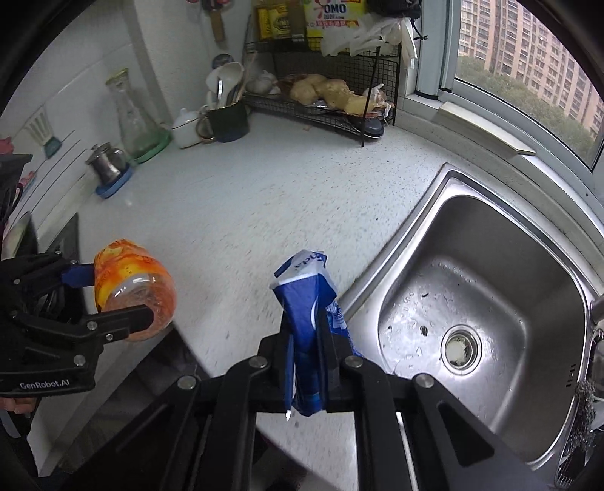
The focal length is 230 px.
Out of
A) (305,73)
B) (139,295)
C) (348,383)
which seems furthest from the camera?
(305,73)

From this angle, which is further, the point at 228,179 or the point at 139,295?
the point at 228,179

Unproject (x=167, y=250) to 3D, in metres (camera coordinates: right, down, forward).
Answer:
(-0.195, -0.009, 0.288)

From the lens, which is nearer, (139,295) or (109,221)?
(139,295)

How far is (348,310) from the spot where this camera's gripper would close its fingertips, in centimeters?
10.7

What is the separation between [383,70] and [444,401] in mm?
512

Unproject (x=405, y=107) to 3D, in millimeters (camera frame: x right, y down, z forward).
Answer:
(216, -320, 383)

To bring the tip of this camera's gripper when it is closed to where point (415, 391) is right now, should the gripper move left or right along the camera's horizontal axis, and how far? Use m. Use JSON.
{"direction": "right", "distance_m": 0.032}

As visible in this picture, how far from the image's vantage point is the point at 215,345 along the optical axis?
21.5cm

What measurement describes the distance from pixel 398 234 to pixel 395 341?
8.39 inches

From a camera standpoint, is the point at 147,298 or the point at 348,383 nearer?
the point at 348,383

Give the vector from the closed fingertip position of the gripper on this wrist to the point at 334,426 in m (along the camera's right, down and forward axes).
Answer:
(0.026, 0.115, 0.036)

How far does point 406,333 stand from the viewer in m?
0.380

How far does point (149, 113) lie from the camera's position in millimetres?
408

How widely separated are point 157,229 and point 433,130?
1.805 ft

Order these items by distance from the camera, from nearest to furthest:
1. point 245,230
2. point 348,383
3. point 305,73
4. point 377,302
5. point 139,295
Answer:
point 348,383 < point 139,295 < point 377,302 < point 245,230 < point 305,73

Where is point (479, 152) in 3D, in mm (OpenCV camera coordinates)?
(346, -208, 325)

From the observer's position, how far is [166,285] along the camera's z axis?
0.446ft

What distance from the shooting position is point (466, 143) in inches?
13.24

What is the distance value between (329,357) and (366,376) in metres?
0.016

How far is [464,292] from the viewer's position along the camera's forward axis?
1.328ft

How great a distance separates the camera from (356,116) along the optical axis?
0.349 metres

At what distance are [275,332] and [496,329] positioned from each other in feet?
1.545

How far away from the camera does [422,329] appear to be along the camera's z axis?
0.381m

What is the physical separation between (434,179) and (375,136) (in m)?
0.134

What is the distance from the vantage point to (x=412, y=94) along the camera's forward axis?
1.235 feet

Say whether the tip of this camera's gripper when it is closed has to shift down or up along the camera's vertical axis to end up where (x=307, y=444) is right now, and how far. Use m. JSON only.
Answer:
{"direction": "down", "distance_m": 0.131}
